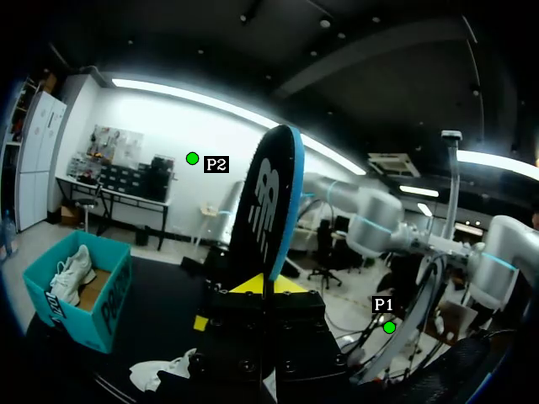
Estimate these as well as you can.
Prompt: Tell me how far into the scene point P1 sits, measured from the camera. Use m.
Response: 1.55 meters

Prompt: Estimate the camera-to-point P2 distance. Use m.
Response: 2.70 meters

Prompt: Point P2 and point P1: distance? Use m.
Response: 3.94 meters

